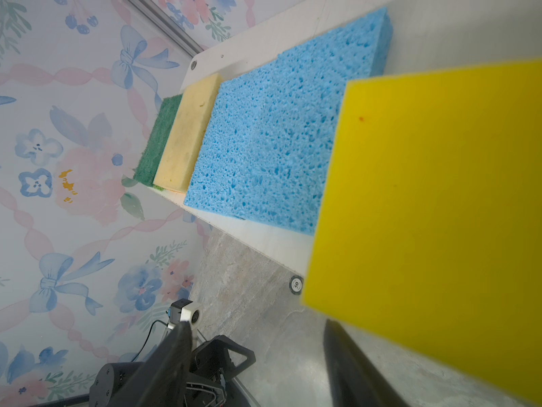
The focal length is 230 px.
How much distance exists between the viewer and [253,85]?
19.0 centimetres

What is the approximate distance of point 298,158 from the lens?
0.136m

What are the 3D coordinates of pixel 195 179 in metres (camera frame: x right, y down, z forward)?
(-0.071, -0.021, 0.208)

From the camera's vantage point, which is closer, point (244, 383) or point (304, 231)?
point (304, 231)

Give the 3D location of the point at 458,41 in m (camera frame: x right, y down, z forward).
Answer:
(0.088, -0.072, 0.113)

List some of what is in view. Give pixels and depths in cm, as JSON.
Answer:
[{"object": "bright yellow sponge", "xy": [459, 211], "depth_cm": 7.1}]

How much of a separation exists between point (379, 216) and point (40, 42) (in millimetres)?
710

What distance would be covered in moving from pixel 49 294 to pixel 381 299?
0.752 m

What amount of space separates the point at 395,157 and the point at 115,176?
0.676 metres

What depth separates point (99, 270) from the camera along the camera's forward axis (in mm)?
591

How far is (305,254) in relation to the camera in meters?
0.132

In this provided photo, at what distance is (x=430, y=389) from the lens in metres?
0.339

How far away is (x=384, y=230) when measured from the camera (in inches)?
3.12

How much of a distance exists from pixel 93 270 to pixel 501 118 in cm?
76.9

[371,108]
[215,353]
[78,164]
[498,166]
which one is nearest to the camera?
[498,166]

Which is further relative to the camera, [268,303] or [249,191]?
[268,303]

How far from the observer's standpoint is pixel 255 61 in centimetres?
22.3

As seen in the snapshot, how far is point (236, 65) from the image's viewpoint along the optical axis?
24.5 cm
